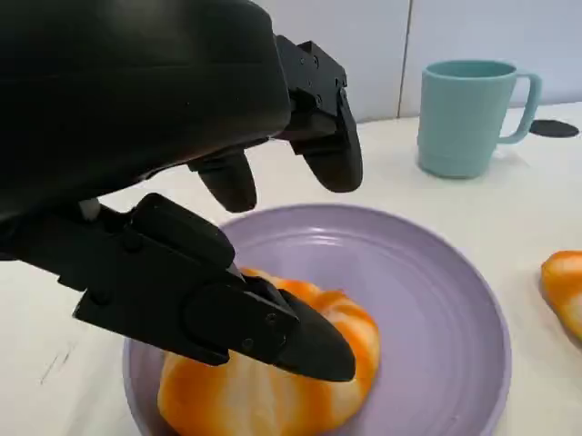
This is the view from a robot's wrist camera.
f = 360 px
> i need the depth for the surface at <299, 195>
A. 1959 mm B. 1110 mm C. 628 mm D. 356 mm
D
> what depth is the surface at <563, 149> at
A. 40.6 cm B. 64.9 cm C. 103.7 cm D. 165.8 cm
A
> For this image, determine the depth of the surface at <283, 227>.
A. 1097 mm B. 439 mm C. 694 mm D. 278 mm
D
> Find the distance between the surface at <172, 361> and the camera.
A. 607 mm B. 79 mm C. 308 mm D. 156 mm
D
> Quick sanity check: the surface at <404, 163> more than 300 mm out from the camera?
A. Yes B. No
A
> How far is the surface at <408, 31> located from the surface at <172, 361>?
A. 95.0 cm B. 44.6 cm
B
